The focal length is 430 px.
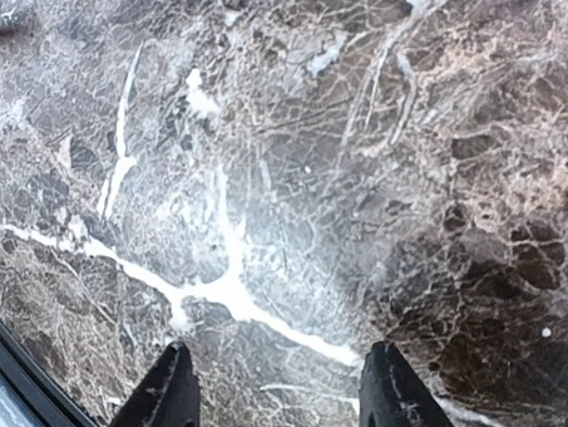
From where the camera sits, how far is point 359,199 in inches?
4.77

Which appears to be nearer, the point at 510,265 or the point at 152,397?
the point at 152,397

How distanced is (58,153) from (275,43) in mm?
117

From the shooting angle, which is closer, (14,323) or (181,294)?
(181,294)

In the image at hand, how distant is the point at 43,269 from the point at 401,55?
0.19 meters

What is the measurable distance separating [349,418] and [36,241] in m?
0.17

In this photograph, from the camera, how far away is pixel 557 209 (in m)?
0.10

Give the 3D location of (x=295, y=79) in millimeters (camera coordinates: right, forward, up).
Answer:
(3, 126, 40)

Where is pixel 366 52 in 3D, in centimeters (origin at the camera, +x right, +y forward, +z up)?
(2.4, 11.6, 4.6)

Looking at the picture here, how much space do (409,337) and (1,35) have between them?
0.850 ft

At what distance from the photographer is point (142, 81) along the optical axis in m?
0.15

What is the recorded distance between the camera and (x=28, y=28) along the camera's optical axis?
0.611ft

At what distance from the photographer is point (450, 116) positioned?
10.8cm

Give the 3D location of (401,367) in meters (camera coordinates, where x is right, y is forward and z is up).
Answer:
(0.020, 0.067, -0.026)

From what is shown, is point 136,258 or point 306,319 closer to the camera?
point 306,319

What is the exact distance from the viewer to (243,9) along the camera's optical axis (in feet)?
0.43

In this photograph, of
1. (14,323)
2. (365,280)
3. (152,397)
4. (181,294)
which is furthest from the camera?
(14,323)

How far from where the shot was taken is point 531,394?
10.3 centimetres

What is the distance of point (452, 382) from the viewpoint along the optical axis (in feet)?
0.37

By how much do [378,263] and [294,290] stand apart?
29 mm

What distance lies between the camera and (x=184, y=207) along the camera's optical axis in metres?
0.15

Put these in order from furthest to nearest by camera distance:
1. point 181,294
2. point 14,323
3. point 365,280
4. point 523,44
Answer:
point 14,323 → point 181,294 → point 365,280 → point 523,44

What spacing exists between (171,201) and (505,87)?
0.12 metres
